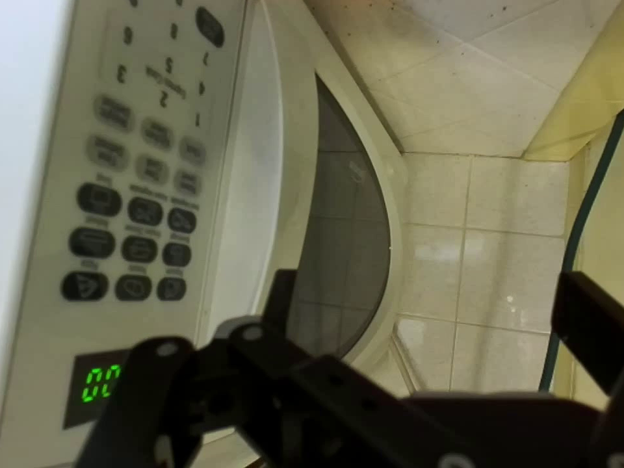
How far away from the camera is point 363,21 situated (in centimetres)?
29.6

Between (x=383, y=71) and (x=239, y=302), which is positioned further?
(x=383, y=71)

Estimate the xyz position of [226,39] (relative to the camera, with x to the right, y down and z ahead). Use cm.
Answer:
(-3.3, -7.5, 18.5)

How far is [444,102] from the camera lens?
15.86 inches

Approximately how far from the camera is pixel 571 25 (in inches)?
10.56

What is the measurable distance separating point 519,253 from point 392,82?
27.9 cm

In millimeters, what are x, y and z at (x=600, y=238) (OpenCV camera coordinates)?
(332, 6, 535)

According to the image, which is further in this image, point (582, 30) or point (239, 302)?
point (582, 30)

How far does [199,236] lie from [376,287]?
36.5 cm

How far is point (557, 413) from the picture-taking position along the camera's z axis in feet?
0.29

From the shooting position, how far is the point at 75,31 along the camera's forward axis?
0.12 m

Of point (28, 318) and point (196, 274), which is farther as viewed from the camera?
point (196, 274)

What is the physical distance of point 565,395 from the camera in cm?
52.9

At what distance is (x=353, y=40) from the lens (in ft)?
1.05

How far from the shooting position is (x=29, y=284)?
0.12 meters

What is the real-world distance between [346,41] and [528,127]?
21.3cm

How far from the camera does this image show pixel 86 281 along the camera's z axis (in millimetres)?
136

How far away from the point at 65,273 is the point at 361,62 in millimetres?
276

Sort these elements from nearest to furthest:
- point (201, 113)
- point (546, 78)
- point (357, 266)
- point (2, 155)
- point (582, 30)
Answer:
point (2, 155)
point (201, 113)
point (582, 30)
point (546, 78)
point (357, 266)

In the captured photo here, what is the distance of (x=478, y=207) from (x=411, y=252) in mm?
98

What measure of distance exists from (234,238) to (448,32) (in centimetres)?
20.3

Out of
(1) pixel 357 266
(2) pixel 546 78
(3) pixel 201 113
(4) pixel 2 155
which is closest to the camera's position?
(4) pixel 2 155

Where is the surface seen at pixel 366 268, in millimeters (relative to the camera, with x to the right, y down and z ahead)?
(61, 39, 529)
